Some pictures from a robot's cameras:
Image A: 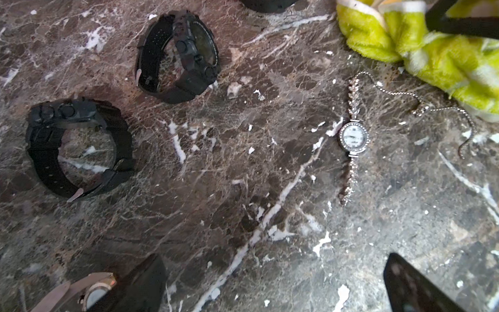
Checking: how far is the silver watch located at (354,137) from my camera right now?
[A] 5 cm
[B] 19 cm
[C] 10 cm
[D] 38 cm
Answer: B
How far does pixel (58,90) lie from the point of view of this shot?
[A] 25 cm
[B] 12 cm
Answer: A
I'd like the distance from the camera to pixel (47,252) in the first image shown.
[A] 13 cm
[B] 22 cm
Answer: B
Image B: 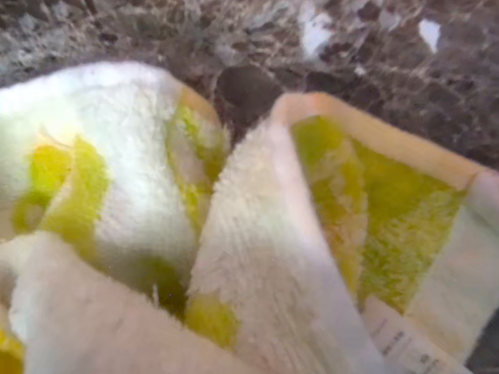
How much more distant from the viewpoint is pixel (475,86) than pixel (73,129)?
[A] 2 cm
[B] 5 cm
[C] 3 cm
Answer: C
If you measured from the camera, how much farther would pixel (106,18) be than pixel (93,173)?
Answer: 4 cm
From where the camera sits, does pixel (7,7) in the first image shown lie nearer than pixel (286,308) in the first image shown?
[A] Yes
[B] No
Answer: B
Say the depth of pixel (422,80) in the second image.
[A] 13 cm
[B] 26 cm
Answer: A
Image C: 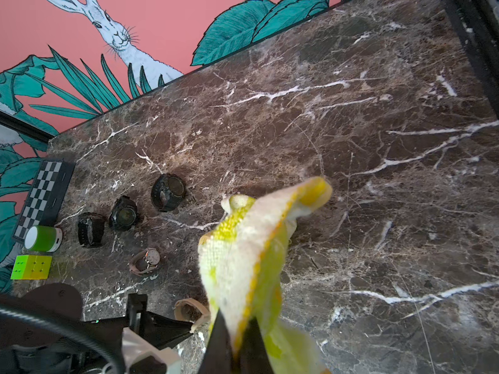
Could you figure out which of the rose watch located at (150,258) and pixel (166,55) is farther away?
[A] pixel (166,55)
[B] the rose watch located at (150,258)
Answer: A
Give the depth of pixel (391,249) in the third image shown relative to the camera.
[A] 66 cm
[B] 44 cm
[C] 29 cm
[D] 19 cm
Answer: C
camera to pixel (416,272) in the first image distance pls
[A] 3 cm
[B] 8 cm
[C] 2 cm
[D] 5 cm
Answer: B
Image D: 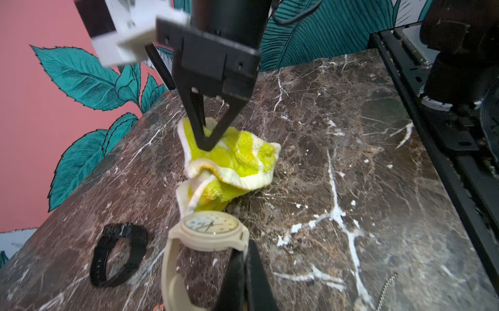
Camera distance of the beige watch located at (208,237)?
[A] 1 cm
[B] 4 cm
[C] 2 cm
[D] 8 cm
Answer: D
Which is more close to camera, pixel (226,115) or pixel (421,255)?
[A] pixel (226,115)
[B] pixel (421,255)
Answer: A
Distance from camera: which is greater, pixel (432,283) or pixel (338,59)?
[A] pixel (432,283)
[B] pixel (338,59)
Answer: B
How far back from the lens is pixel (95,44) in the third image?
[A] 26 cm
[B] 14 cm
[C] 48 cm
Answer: C
